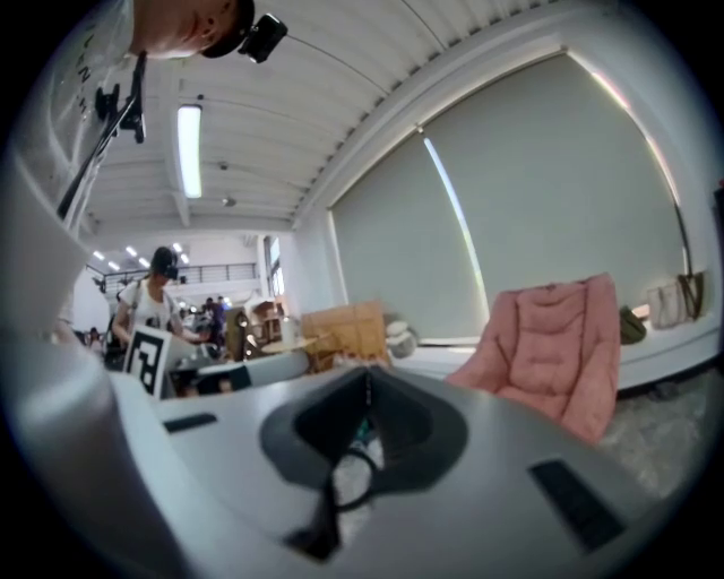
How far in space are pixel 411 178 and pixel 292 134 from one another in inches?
53.06

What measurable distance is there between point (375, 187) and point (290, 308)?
288.8cm

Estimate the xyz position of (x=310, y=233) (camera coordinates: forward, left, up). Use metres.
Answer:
(2.527, 0.870, 0.816)

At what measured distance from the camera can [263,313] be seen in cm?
324.5

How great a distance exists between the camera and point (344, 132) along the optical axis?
4.977ft

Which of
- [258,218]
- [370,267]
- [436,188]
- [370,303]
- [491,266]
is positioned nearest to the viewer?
[491,266]

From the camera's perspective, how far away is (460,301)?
124.8 cm

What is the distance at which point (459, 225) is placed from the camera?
1.183m

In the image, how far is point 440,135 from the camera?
1135 mm

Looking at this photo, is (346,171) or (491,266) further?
(346,171)

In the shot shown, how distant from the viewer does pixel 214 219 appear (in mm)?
2085

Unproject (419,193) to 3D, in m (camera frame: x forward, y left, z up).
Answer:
(1.385, -0.478, 0.826)

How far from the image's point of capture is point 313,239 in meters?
2.466

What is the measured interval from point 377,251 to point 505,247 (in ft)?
3.933

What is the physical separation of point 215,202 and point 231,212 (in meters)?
0.335

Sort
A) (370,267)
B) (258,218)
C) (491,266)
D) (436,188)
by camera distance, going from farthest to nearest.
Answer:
(258,218) > (370,267) > (436,188) > (491,266)

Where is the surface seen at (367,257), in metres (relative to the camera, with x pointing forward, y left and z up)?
(1.933, -0.012, 0.326)

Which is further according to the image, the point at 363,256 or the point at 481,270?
the point at 363,256

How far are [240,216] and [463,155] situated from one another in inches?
125.55

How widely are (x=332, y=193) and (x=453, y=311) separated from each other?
2.036 meters

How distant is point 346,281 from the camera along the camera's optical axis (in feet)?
7.319

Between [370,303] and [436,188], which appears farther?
[370,303]

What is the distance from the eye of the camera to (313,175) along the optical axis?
6.857 feet
